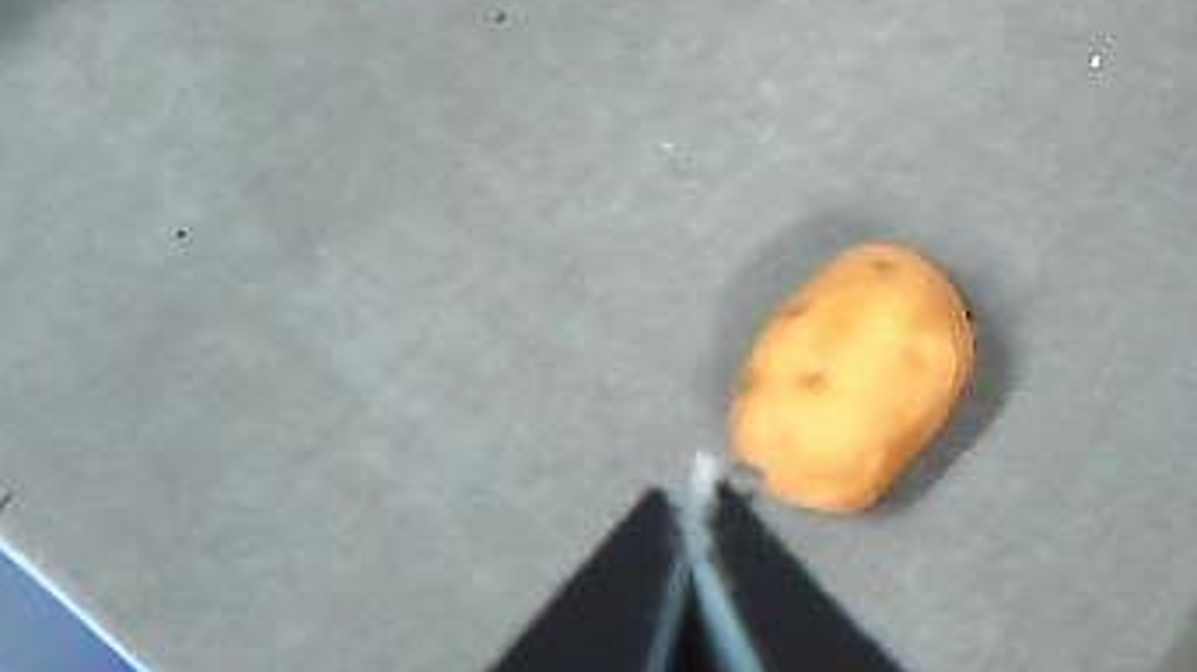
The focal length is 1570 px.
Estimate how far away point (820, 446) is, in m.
0.467
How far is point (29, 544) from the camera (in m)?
0.522
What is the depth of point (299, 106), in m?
0.595
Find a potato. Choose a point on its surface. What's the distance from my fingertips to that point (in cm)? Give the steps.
Where the fingertips would meet: at (694, 527), depth ≈ 13.4 cm
Potato: at (859, 365), depth ≈ 47.0 cm
Ahead = object depth - fingertip depth = 47.0 - 13.4 = 33.6 cm
Right of the fingertips ≈ 4.9 cm
Down from the fingertips ≈ 1.7 cm
Straight-line distance = √(ahead² + right² + down²) = √(33.6² + 4.9² + 1.7²) = 34.0 cm
